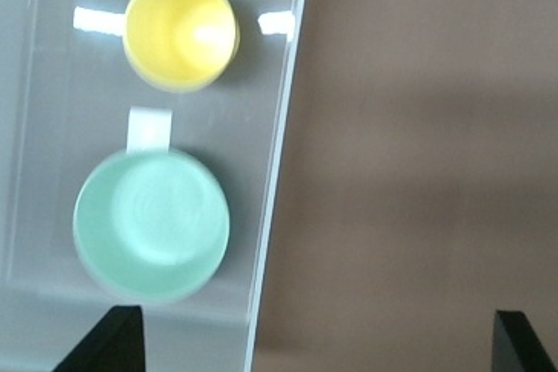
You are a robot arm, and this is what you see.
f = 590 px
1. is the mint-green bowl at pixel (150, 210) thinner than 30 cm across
Yes
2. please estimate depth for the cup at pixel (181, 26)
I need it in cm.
46.5 cm
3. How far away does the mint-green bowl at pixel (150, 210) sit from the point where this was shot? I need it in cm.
50.0 cm
